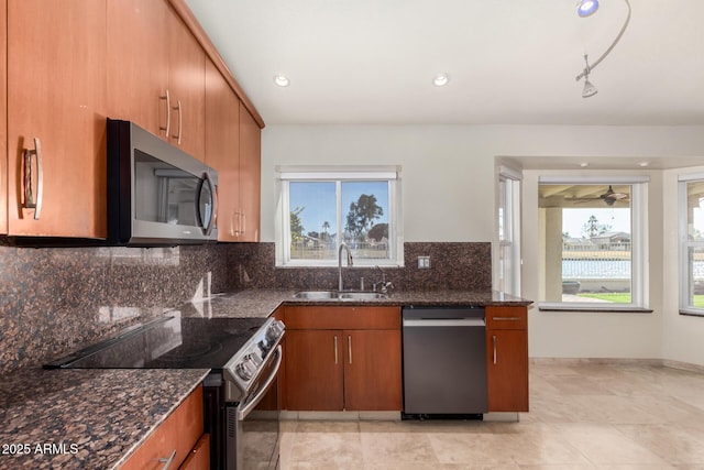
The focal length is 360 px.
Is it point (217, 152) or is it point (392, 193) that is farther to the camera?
point (392, 193)

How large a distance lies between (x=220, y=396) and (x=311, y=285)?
77.1 inches

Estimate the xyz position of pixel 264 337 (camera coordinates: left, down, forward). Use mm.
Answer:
(397, 465, 1622)

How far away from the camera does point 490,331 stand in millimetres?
2461

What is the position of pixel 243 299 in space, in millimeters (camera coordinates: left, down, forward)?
(763, 457, 2514)

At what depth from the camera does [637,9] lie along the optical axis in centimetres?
184

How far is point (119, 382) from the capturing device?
3.39 feet

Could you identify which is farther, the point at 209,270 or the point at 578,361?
the point at 578,361

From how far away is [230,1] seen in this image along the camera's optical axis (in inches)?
69.0

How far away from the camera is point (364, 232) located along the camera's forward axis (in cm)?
328

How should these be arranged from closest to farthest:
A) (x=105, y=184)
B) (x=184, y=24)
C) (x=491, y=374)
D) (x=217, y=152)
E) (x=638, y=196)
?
1. (x=105, y=184)
2. (x=184, y=24)
3. (x=217, y=152)
4. (x=491, y=374)
5. (x=638, y=196)

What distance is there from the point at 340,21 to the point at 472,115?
1467 millimetres

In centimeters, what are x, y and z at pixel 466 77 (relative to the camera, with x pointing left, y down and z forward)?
(-77, -105, 239)

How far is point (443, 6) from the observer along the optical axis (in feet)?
5.86

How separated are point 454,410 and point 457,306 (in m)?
0.70

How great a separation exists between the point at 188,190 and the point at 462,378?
2.08 meters

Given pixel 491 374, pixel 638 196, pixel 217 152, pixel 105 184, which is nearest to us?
pixel 105 184

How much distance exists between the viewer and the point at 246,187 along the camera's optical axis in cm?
269

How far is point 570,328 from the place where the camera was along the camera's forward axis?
3.64 m

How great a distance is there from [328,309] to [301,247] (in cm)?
92

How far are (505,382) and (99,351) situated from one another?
2.37 meters

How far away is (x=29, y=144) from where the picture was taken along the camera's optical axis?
817 mm

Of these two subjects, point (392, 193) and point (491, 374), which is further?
point (392, 193)
